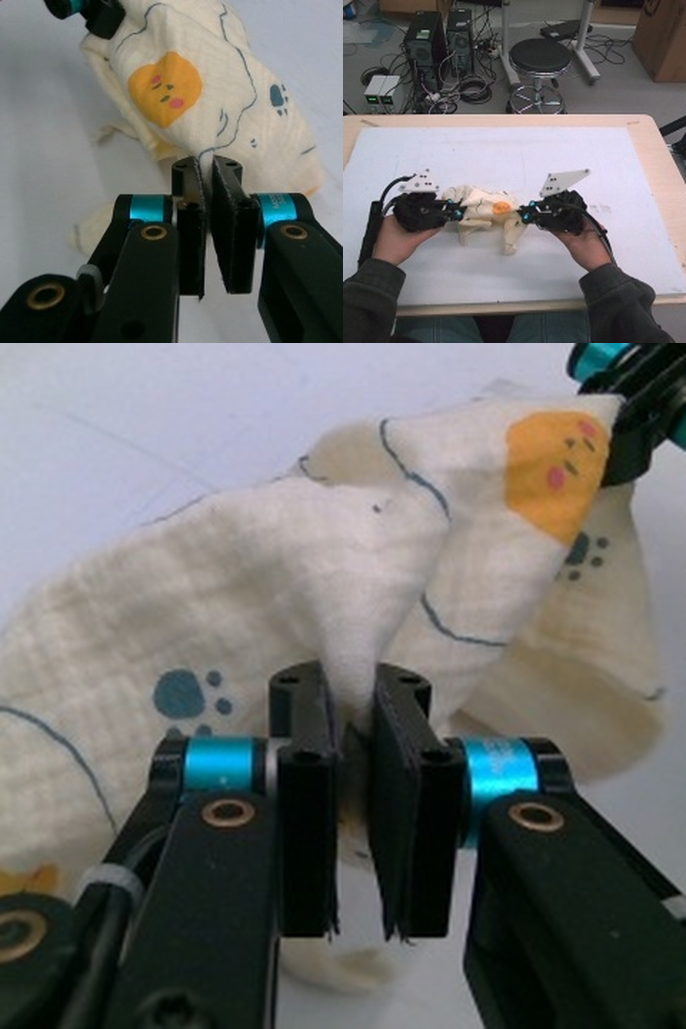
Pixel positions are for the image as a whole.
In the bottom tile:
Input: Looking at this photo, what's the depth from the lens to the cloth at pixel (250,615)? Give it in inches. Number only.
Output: 4.4
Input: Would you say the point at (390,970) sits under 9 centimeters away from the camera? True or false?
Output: False.
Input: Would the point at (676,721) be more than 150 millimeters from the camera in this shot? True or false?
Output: True.
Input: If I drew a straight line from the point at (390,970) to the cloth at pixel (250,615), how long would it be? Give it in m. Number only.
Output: 0.116
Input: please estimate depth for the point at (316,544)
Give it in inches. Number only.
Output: 4.1
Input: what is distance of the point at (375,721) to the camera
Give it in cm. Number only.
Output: 9.6
